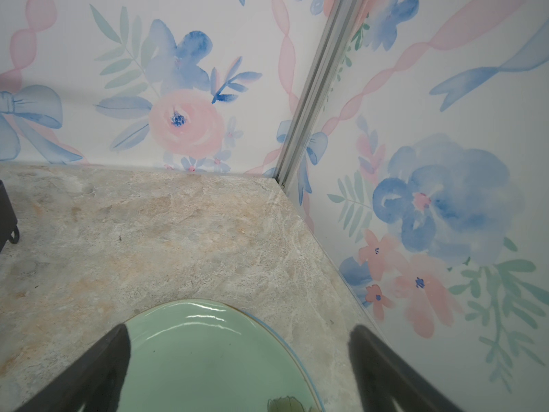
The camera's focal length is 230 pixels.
the surface at (431, 249) vs the surface at (186, 392) nearer	the surface at (186, 392)
the pale green plate located at (206, 356) z distance from camera	8 inches
deeper of the surface at (239, 54) and the surface at (441, 162)	the surface at (239, 54)
closer: the surface at (56, 231) or the surface at (324, 258)	the surface at (56, 231)
the surface at (510, 242) camera depth	10 inches
the pale green plate located at (206, 356) to the surface at (239, 54) straight line	17 inches
